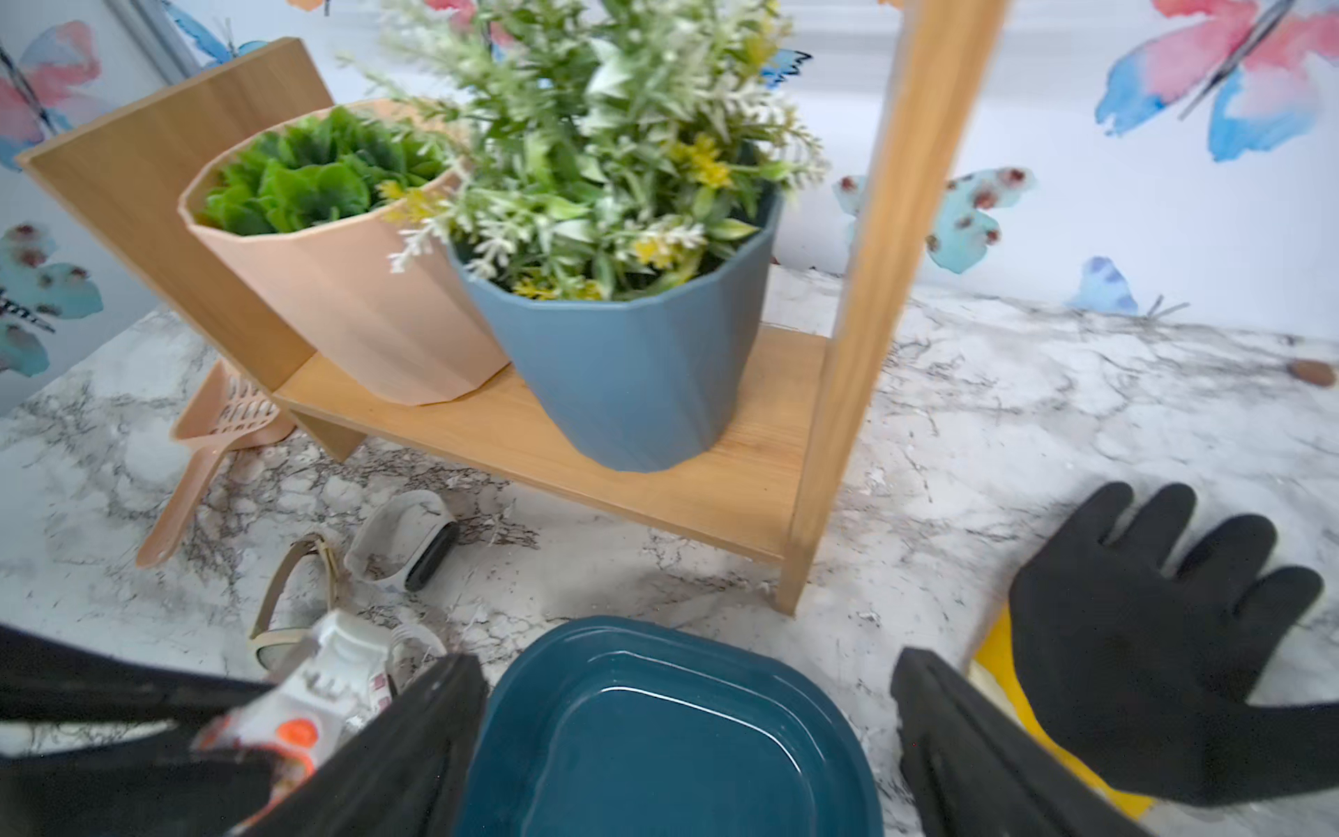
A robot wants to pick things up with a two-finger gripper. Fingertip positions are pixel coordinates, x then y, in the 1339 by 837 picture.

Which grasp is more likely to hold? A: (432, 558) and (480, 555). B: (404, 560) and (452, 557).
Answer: B

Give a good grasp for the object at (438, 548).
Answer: [[379, 565], [465, 566]]

